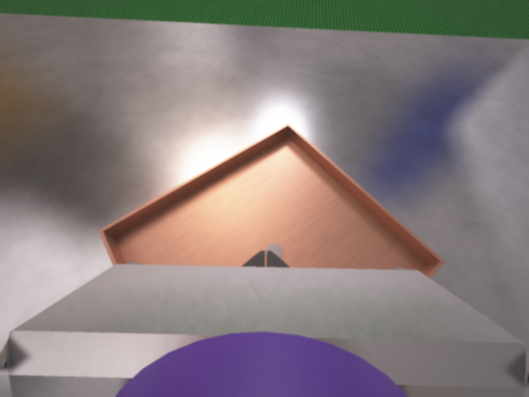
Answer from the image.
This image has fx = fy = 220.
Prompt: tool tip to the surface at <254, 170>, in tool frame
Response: 1.9cm to the left, then 5.3cm up, then 19.1cm forward.

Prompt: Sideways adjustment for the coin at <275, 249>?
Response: 1.1cm to the right.

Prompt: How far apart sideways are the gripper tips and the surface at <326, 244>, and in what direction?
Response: 7.4cm to the right.

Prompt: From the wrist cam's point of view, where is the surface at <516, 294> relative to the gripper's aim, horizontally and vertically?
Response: 27.8cm to the right, then 8.2cm down.

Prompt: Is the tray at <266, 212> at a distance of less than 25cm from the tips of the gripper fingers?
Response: Yes.

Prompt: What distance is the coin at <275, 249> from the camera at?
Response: Approximately 26.8cm.

